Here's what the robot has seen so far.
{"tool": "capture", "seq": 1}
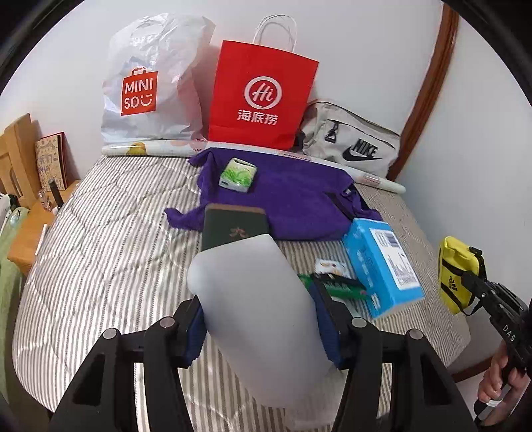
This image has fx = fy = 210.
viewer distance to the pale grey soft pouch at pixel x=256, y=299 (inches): 3.9
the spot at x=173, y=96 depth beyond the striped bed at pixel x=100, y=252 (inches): 3.8
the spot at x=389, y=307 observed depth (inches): 8.7
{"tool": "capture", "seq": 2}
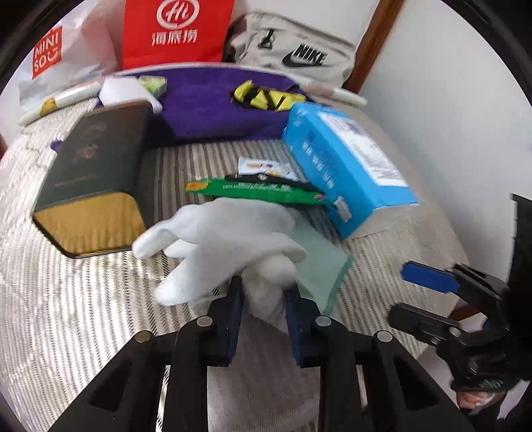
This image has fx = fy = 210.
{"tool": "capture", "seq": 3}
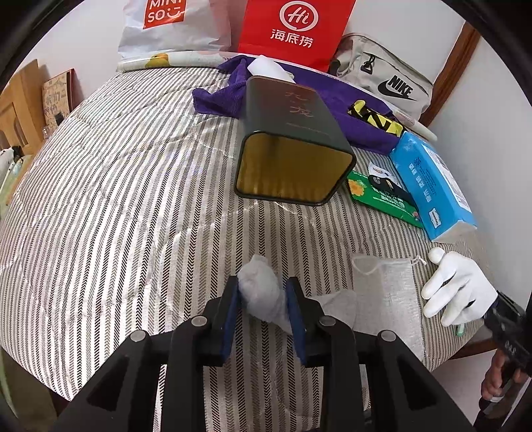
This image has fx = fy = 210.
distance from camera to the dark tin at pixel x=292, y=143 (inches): 4.5
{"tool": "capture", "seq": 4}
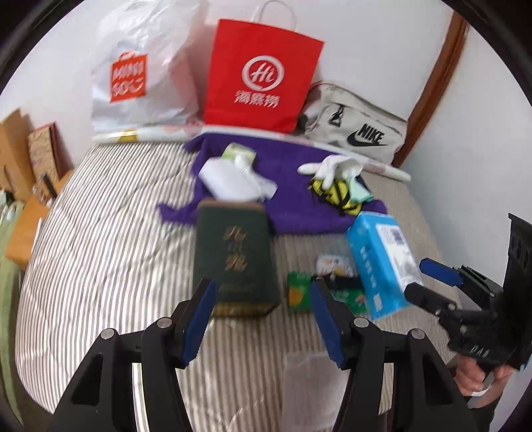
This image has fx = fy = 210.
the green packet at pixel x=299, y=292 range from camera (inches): 9.3
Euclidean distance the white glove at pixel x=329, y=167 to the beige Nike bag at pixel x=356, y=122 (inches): 9.1
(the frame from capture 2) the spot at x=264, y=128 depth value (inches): 8.7
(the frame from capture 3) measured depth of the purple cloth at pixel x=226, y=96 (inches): 7.3
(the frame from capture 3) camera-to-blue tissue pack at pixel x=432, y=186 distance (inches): 7.3
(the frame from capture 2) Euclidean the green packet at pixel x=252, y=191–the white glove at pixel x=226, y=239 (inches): 2.4
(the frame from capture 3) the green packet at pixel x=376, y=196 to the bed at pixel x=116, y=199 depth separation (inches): 2.1
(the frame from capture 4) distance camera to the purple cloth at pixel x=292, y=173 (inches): 15.3
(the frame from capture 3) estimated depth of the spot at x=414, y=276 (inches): 6.5
